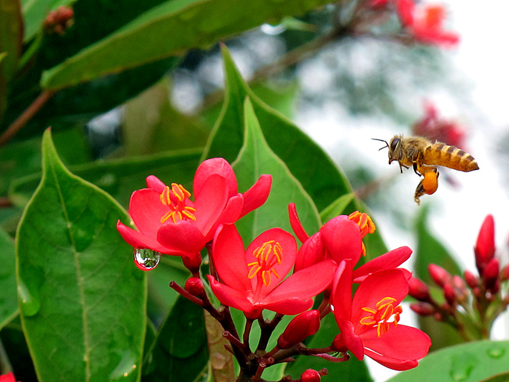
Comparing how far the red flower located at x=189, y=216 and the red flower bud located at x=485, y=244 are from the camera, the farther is the red flower bud.
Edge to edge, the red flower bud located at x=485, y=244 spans 3 mm.
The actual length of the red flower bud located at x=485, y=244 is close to 10 mm.
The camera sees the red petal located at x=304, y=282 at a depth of 106 mm.
